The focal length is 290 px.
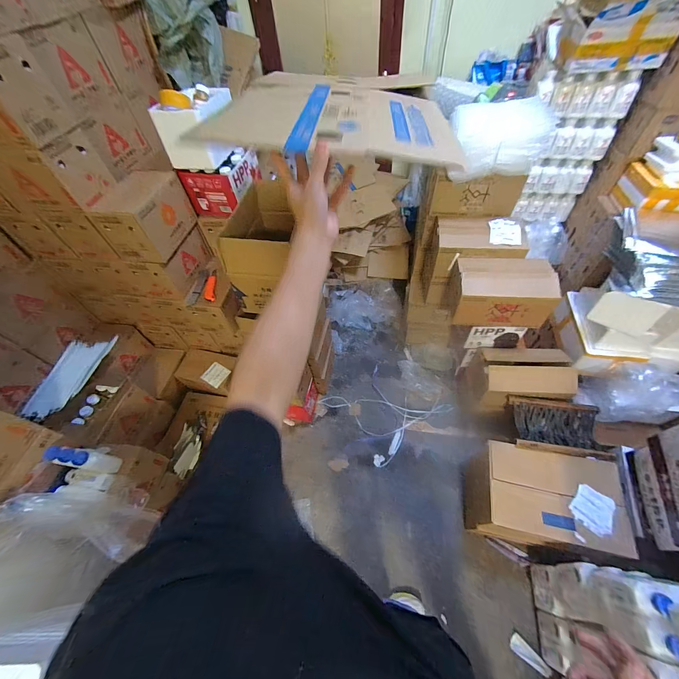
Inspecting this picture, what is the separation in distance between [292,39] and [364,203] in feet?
3.168

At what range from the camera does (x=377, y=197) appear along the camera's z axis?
1.793 m

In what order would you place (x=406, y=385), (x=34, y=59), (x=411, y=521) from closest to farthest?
1. (x=34, y=59)
2. (x=411, y=521)
3. (x=406, y=385)

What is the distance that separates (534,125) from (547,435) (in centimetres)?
127.2

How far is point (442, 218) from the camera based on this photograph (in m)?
1.268

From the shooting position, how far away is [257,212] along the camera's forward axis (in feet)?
3.635

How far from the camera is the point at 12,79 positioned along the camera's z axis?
26.74 inches

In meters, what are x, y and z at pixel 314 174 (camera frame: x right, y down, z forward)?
(-0.034, -0.226, 0.394)

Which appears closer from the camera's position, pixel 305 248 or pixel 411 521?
pixel 305 248

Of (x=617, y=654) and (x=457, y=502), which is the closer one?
(x=617, y=654)

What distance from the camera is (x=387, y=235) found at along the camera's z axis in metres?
1.837

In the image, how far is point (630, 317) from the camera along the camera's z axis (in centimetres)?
102.3

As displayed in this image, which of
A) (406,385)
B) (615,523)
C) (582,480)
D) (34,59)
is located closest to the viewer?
(34,59)

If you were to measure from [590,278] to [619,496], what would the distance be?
85.2 cm

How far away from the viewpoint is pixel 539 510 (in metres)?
0.983

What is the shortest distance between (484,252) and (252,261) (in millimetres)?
882

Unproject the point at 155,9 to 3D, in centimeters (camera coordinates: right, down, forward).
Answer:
(-61.8, -110.6, 96.6)

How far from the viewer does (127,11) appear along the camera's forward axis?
0.939 metres

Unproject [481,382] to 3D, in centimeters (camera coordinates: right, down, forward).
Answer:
(64.1, 19.5, 130.3)

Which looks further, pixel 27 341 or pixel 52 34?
pixel 27 341

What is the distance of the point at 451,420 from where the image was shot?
1.539 m

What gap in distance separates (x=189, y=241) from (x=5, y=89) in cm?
52.3

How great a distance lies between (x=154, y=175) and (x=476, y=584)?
6.195 feet
